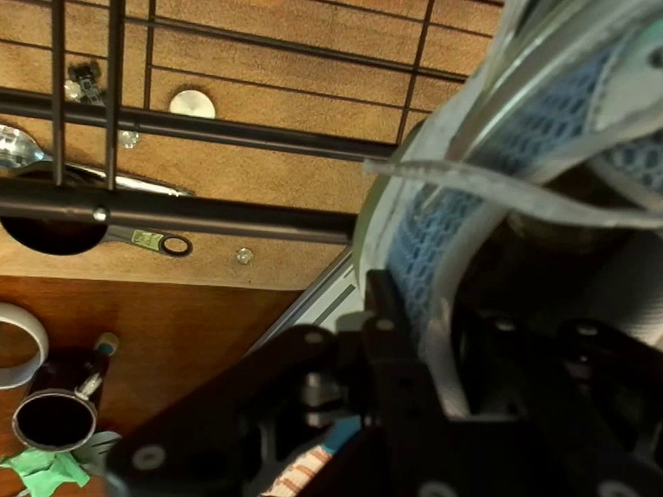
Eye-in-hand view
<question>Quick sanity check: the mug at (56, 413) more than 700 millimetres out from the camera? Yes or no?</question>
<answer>no</answer>
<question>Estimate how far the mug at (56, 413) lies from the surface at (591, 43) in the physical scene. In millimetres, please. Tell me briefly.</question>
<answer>distance from the surface at (591, 43) to the mug at (56, 413) is roughly 542 millimetres</answer>
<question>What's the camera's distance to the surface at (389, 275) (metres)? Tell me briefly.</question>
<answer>The distance from the camera to the surface at (389, 275) is 0.159 metres.</answer>
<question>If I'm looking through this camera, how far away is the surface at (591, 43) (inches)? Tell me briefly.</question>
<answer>The range from the camera to the surface at (591, 43) is 4.4 inches.</answer>
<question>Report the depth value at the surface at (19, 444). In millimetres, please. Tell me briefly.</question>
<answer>From where the picture was taken, the surface at (19, 444) is about 565 millimetres away.</answer>
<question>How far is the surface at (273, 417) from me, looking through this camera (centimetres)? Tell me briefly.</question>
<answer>The distance from the camera to the surface at (273, 417) is 10.3 centimetres.</answer>
